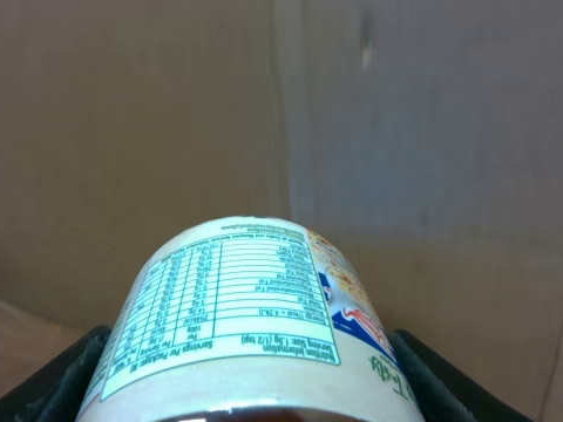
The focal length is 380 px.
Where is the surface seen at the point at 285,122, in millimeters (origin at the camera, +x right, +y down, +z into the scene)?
(2, -48, 205)

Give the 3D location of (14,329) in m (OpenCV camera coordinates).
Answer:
(-0.268, 0.120, 0.366)

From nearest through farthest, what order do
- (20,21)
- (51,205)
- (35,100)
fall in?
(20,21) < (35,100) < (51,205)

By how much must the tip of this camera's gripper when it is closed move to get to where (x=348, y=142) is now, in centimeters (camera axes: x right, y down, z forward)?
(3.9, -7.0, 10.2)

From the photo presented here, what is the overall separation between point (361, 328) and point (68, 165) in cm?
28.1

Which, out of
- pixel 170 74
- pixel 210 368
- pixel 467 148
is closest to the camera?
pixel 210 368

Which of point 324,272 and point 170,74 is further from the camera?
point 170,74

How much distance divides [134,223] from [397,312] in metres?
0.195

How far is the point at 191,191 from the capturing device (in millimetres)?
250

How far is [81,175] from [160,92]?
108 mm

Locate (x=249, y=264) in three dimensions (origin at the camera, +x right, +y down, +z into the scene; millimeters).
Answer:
(-7, 11, 81)

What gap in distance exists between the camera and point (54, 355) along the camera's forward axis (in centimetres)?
32.8

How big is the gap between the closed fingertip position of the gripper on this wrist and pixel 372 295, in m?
0.151

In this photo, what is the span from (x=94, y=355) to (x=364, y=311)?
0.057m

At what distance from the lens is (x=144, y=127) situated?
0.241m

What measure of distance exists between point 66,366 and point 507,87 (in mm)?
182

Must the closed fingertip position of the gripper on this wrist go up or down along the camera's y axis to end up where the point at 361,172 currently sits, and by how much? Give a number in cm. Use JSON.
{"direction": "up", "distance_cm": 5.4}

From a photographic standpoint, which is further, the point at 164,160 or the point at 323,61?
the point at 164,160

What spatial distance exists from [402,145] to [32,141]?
0.274 metres

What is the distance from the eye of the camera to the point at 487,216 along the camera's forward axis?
0.188m

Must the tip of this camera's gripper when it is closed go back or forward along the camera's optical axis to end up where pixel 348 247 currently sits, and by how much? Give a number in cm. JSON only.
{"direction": "forward", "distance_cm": 12.9}

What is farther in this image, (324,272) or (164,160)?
(164,160)

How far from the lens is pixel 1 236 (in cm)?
36.4

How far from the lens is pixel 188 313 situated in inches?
2.81

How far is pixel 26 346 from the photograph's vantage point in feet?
1.120

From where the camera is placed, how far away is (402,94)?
0.583 ft

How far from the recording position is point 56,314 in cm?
38.9
